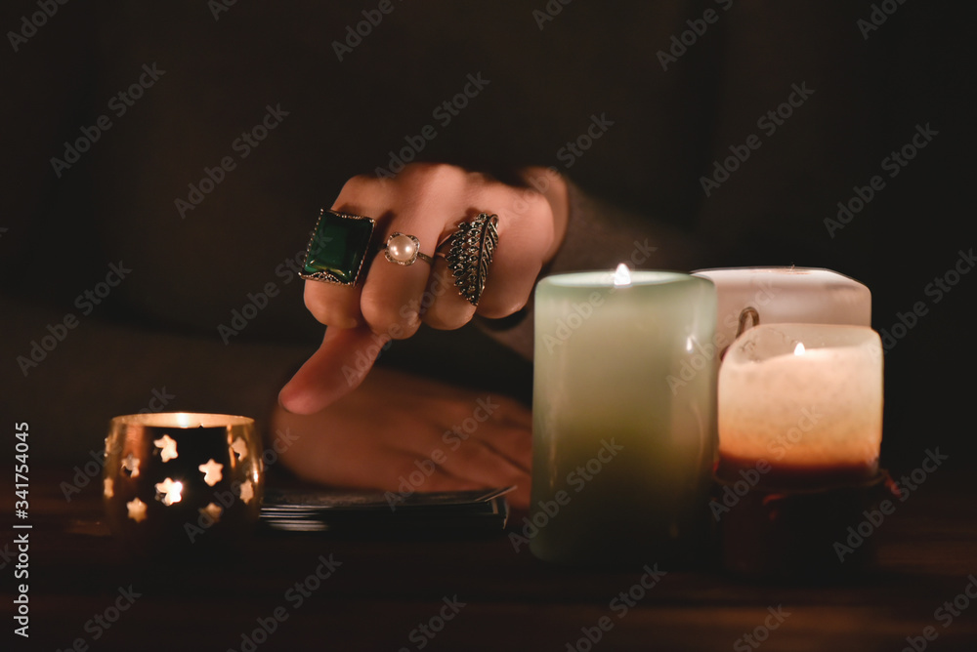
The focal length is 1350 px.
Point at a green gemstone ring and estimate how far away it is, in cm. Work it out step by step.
Position in the image: (338, 248)
Edge pixels: (318, 280), (358, 215)
Size in the image = √((358 − 318)² + (280 − 215)²) = 76 px
Physical size ≈ 2.8 cm
Depth = focal length × physical size ÷ size in the image = 1350 × 2.8 ÷ 76 = 49.7 cm
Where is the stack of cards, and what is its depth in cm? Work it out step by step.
Position in the image: (384, 510)
Edge pixels: (261, 510), (507, 512)
Size in the image = √((507 − 261)² + (512 − 510)²) = 246 px
Physical size ≈ 7.7 cm
Depth = focal length × physical size ÷ size in the image = 1350 × 7.7 ÷ 246 = 42.3 cm
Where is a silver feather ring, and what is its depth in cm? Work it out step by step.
Position in the image: (473, 255)
Edge pixels: (465, 298), (481, 213)
Size in the image = √((481 − 465)² + (298 − 213)²) = 86 px
Physical size ≈ 3.3 cm
Depth = focal length × physical size ÷ size in the image = 1350 × 3.3 ÷ 86 = 51.8 cm
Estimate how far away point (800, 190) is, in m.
0.684
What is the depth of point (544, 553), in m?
0.388
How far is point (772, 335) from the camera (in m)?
0.377
